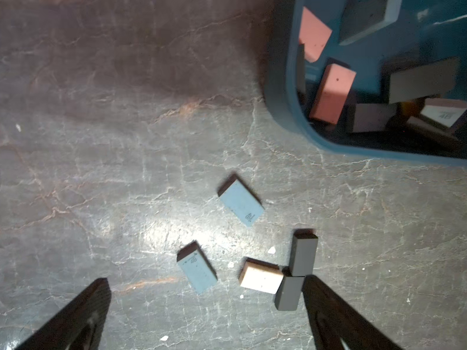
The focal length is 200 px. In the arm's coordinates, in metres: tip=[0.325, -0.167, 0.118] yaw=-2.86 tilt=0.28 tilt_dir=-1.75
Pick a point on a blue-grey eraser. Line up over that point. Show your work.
Blue-grey eraser: pixel (238, 199)
Where the gripper would land: (192, 203)
Gap right in the picture ~ 0.044 m
Gap up in the picture ~ 0.005 m
Picture right, in the arm's axes = (cos(yaw), sin(yaw)) = (cos(-2.86), sin(-2.86)) = (-0.961, -0.278)
Picture up, in the arm's axes = (-sin(yaw), cos(yaw)) = (0.278, -0.961)
Move = gap right * picture right + gap up * picture up = 0.044 * (-0.961, -0.278) + 0.005 * (0.278, -0.961) = (-0.041, -0.017) m
New position = tip + move = (0.325, -0.167) + (-0.041, -0.017) = (0.284, -0.184) m
Length of the move = sqrt((-0.041)**2 + (-0.017)**2) = 0.044 m
Lined up before moving (within 0.02 m)? 0.044 >= 0.02, so no
